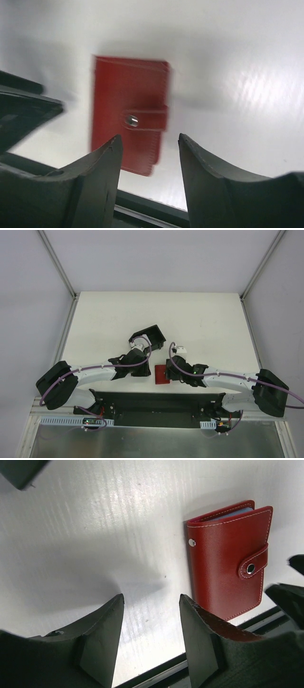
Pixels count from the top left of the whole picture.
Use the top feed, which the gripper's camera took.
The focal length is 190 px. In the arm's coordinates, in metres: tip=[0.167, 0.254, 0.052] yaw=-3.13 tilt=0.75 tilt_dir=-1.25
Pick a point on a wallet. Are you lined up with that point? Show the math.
Wallet: pixel (128, 116)
Going straight down, the gripper lands at: (161, 127)
Error right in the picture ~ -0.031 m
Error up in the picture ~ 0.010 m
Picture right, in the arm's axes = (cos(yaw), sin(yaw)) = (cos(-3.13), sin(-3.13)) = (-1.000, -0.012)
Picture up, in the arm's axes = (-sin(yaw), cos(yaw)) = (0.012, -1.000)
Move = error right * picture right + error up * picture up = -0.031 * (-1.000, -0.012) + 0.010 * (0.012, -1.000) = (0.031, -0.010) m
New position = tip + move = (0.167, 0.254) + (0.031, -0.010) = (0.198, 0.244) m
Distance to move = sqrt(0.031**2 + (-0.010)**2) = 0.033 m
Lined up (within 0.02 m)? 0.033 >= 0.02, so no
